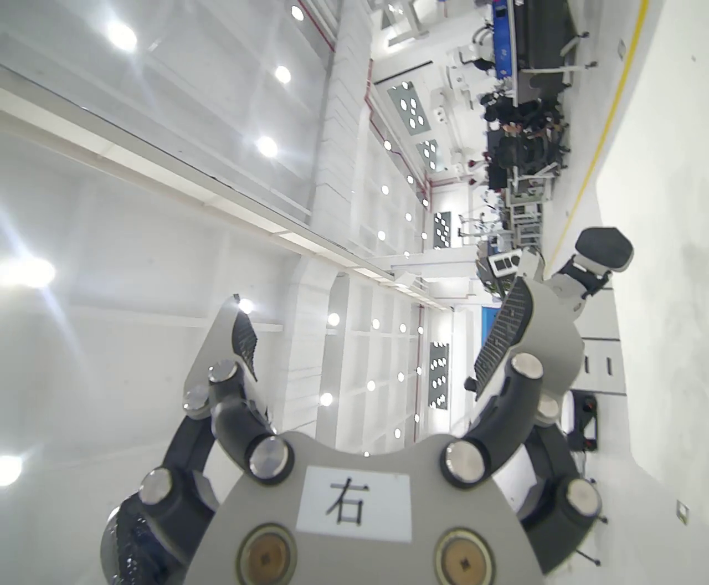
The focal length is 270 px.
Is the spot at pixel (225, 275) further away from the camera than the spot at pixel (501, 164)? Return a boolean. False
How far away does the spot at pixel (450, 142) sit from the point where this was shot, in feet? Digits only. 22
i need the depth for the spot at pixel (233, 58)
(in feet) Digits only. 11
